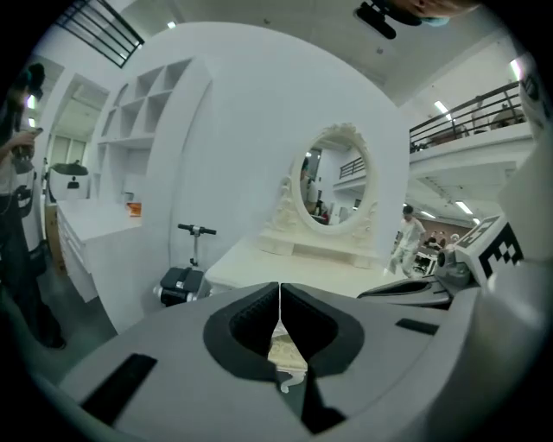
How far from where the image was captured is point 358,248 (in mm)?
728

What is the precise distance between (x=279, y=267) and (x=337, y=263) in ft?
1.154

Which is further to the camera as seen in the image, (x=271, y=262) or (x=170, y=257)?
(x=170, y=257)

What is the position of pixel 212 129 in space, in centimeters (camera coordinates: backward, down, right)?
(-70.7, -59.4, -42.4)

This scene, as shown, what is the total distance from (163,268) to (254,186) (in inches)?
35.36

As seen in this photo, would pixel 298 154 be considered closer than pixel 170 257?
Yes

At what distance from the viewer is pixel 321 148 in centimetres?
72.4

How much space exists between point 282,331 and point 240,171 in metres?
0.820

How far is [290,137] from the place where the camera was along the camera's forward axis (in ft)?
2.309

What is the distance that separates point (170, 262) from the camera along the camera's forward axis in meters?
0.813

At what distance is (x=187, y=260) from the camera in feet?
2.657

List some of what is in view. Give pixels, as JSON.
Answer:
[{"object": "stool", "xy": [285, 352]}]

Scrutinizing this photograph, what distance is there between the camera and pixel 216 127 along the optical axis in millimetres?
705

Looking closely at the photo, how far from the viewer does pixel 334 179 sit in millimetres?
762

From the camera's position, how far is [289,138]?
0.705 metres

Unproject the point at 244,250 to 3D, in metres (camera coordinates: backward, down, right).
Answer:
(-0.602, 0.151, -0.159)

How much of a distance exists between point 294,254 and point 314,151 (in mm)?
612
